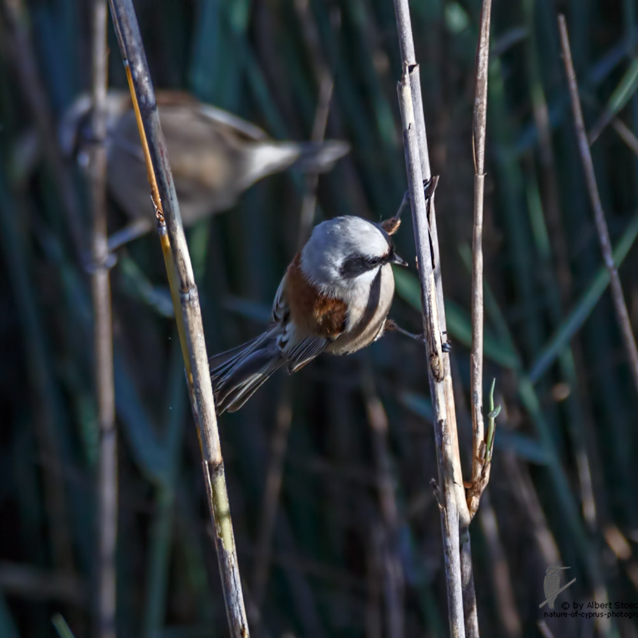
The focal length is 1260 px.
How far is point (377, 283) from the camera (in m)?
0.30
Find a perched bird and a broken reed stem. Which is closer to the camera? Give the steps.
Perched bird: at (192, 156), depth ≈ 45.5 cm
Broken reed stem: at (619, 294), depth ≈ 29.2 cm
Comparison: 29.2 < 45.5
Answer: broken reed stem
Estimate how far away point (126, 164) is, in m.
0.47
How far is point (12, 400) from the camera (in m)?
0.46
